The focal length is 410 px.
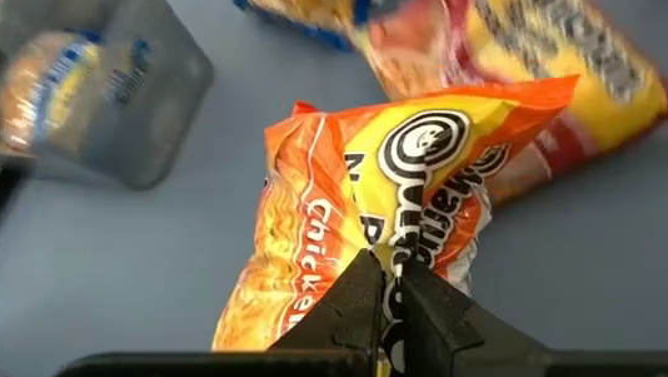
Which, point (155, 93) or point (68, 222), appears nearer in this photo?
point (155, 93)

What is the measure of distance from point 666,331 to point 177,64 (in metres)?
0.312

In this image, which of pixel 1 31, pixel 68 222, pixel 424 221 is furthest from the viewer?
pixel 1 31

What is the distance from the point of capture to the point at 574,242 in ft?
0.563

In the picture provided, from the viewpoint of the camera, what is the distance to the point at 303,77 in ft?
0.934

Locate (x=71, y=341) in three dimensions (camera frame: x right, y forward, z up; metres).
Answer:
(-0.170, 0.263, -0.099)

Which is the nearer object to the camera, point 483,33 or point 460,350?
point 460,350

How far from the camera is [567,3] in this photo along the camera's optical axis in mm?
171

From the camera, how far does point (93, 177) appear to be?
29.3cm

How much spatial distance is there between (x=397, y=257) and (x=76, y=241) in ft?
0.965

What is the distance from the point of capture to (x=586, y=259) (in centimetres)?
16.7

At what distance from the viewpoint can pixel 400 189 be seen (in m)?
0.105

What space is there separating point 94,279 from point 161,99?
13.2 cm

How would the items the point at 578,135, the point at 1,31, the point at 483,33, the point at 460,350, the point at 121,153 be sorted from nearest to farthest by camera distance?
the point at 460,350
the point at 578,135
the point at 483,33
the point at 121,153
the point at 1,31

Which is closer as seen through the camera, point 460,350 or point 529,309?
point 460,350

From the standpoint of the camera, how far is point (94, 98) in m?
0.239

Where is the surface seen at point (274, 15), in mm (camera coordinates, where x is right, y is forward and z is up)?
(-43, 299, 126)

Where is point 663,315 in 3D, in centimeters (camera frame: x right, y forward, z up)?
(12.6, 14.9, -4.9)

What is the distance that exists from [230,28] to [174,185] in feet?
0.481

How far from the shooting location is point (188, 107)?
30.6 cm

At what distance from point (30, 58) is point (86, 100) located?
168 millimetres

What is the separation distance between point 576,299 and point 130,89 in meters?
0.270

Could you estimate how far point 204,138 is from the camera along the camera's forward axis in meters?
0.298
